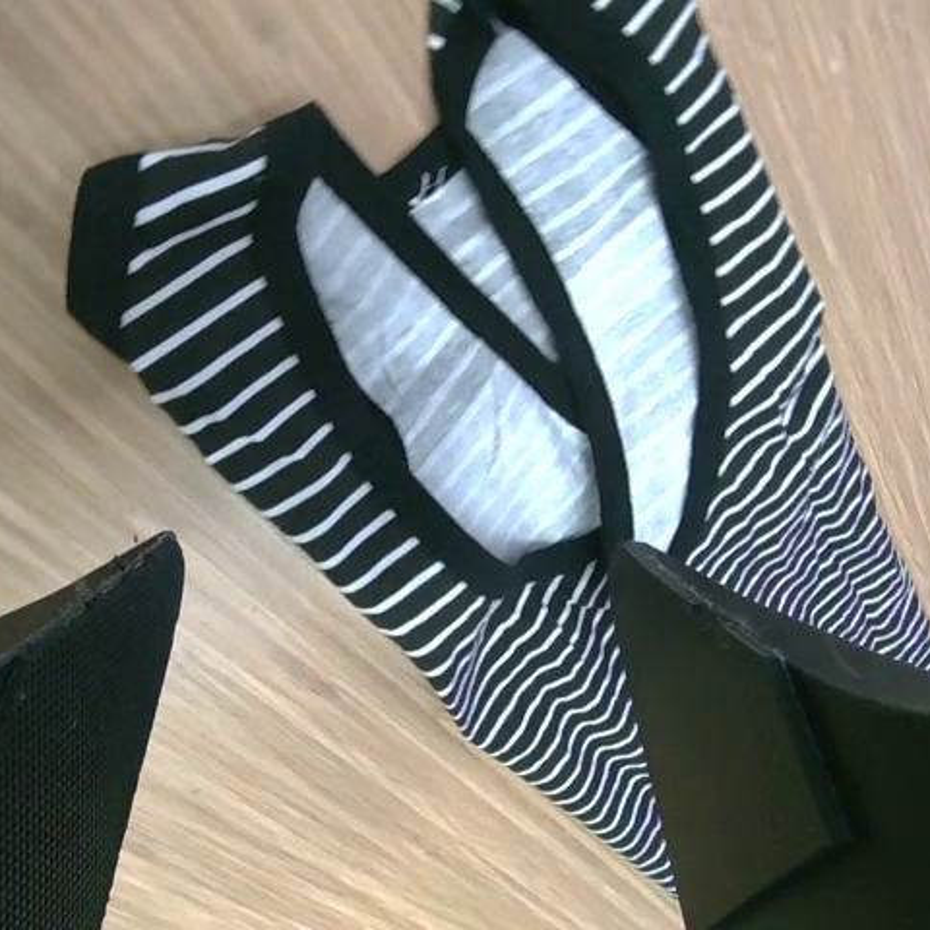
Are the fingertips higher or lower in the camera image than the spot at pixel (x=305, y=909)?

The fingertips are higher in the camera image.

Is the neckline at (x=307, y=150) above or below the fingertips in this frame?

The neckline at (x=307, y=150) appears above the fingertips in the frame.

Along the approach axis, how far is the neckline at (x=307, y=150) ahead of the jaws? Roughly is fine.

Along where the gripper points, the separation between its tips and the neckline at (x=307, y=150) is 8 centimetres.

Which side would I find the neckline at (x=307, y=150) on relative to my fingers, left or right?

Relative to the gripper, the neckline at (x=307, y=150) is on the left.

